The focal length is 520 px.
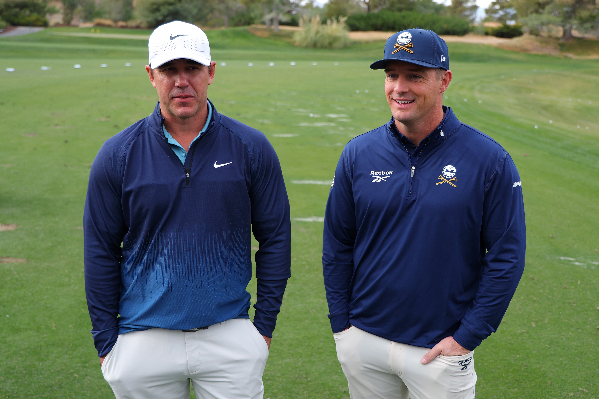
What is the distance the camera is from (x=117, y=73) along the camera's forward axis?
18.8m

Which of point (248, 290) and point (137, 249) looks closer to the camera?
point (137, 249)

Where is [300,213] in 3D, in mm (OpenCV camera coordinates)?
(9, 189, 6773)

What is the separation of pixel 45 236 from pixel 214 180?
13.8 feet

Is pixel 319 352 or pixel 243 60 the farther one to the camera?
pixel 243 60

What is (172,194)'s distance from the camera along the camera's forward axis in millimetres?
2285

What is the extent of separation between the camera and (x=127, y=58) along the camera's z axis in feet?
90.1

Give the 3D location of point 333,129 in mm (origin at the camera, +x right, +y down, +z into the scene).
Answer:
(770, -1593, 11727)

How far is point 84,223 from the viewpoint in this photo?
240 centimetres

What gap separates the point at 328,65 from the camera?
27281 millimetres

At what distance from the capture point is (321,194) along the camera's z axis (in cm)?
747

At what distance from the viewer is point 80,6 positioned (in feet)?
215

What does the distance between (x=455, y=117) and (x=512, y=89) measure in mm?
19818

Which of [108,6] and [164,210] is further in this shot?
[108,6]

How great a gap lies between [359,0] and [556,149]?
61952 millimetres

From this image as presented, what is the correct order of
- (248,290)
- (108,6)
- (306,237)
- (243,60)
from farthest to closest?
1. (108,6)
2. (243,60)
3. (306,237)
4. (248,290)

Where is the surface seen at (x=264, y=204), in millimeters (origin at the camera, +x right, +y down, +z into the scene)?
(-167, 23, 2510)

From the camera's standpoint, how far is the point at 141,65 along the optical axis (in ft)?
75.3

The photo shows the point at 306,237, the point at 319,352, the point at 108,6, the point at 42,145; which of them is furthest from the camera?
the point at 108,6

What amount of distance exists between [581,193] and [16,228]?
7839 mm

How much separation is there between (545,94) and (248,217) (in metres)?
20.8

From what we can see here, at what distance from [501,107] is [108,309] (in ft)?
50.9

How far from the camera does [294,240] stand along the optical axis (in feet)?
19.5
